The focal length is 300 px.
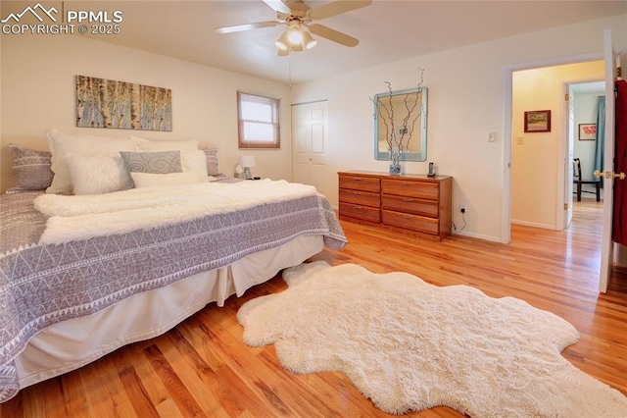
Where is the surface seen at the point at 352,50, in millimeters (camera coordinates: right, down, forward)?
(464, -1899, 3621)

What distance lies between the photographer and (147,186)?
255 cm

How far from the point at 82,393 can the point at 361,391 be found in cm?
126

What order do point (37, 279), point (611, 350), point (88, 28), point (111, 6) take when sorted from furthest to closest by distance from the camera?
point (88, 28), point (111, 6), point (611, 350), point (37, 279)

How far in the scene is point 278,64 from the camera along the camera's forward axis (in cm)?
415

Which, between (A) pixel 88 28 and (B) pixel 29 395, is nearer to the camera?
(B) pixel 29 395

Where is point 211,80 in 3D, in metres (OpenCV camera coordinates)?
(-1.44, -1.80, 4.25)

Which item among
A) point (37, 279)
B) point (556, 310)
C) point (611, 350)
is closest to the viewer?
point (37, 279)

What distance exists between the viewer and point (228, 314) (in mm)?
2025

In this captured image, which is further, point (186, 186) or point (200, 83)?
point (200, 83)

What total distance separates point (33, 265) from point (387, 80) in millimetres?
4221

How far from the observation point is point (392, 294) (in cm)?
220

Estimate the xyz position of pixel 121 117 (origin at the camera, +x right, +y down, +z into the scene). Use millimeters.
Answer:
(-2176, -1041, 3428)

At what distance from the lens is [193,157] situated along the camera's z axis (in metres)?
3.25

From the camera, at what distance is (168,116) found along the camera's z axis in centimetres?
381

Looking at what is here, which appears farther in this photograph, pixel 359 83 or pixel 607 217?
pixel 359 83

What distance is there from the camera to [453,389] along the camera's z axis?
4.39ft

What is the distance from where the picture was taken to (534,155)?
409 cm

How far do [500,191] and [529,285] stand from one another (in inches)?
55.4

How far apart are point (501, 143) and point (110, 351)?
395cm

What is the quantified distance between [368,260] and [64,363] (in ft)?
7.63

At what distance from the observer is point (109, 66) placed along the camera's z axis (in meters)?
3.30

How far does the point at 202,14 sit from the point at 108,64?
1441mm
